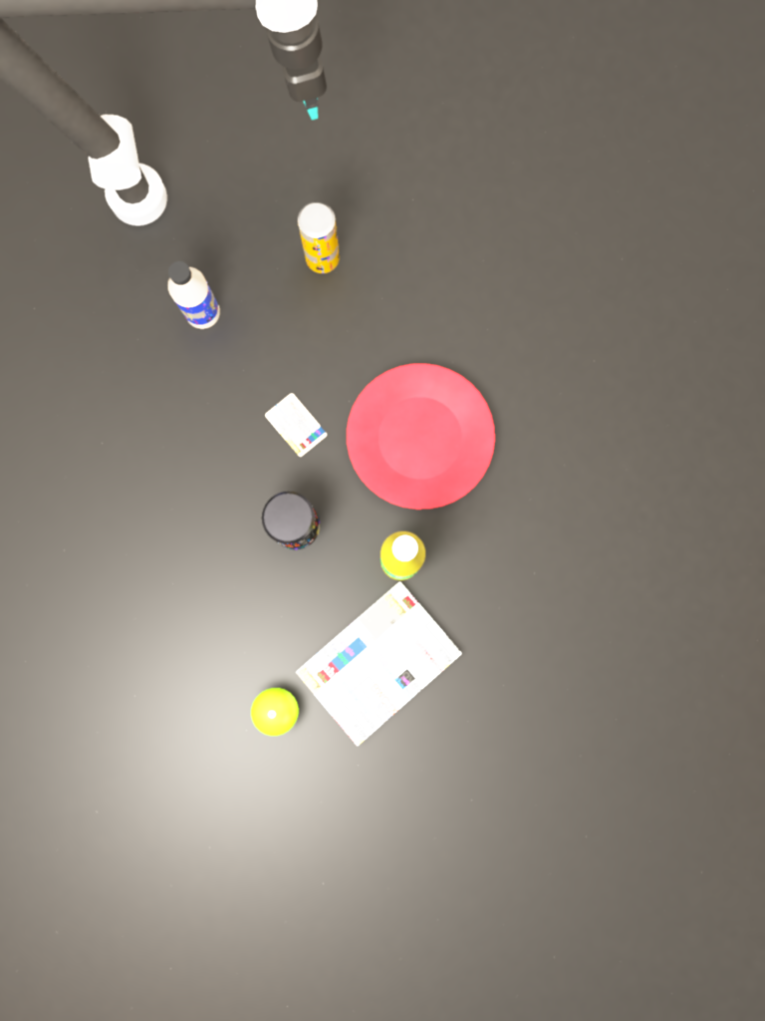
<question>What's the biggest dimension of the card at <296, 425>? (Unit: cm) Roughly is fine.</question>
<answer>9 centimetres</answer>
<question>open gripper how much for the card at <296, 425>? (Unit: cm) Roughly is fine.</question>
<answer>5 centimetres</answer>
<question>camera to the bottle at <402, 555> distance pls
(Unit: cm) Roughly is fine.</question>
<answer>102 centimetres</answer>
